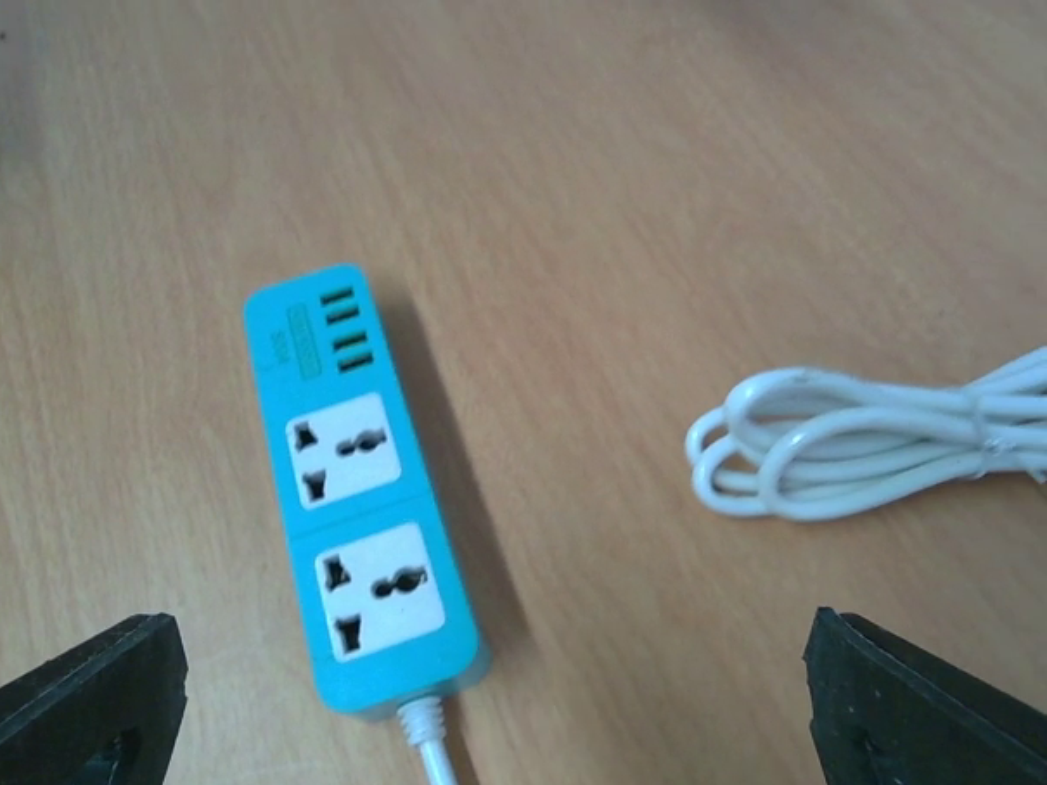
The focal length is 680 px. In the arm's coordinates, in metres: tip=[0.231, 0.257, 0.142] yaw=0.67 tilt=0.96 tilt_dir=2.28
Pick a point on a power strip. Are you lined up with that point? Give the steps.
Power strip: at (386, 618)
Where the gripper would land, going straight down: (517, 727)
Offset right in the picture ~ -0.037 m
Offset up in the picture ~ 0.027 m
Picture right, in the arm's axes = (cos(yaw), sin(yaw)) = (cos(0.67), sin(0.67)) = (0.784, 0.621)
Picture up, in the arm's axes = (-sin(yaw), cos(yaw)) = (-0.621, 0.784)
Move = offset right * picture right + offset up * picture up = -0.037 * (0.784, 0.621) + 0.027 * (-0.621, 0.784) = (-0.046, -0.002) m
New position = tip + move = (0.231, 0.257) + (-0.046, -0.002) = (0.185, 0.255) m
Length of the move = sqrt((-0.046)**2 + (-0.002)**2) = 0.046 m
Lined up (within 0.02 m)? 0.046 >= 0.02, so no
